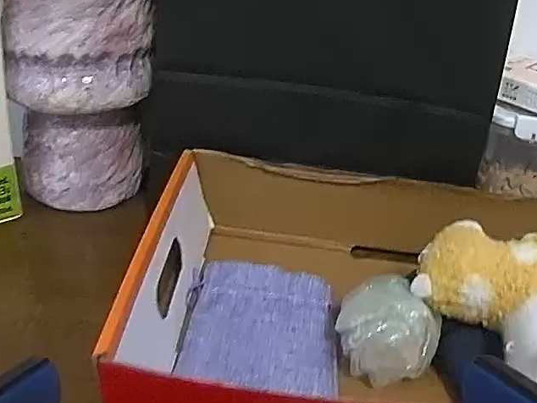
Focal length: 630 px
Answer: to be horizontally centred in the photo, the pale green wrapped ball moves left.
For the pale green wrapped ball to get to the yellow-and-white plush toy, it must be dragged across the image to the right.
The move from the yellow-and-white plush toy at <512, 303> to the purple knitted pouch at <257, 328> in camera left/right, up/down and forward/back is 5.8 inches to the left, 0.8 inches down and 1.7 inches forward.
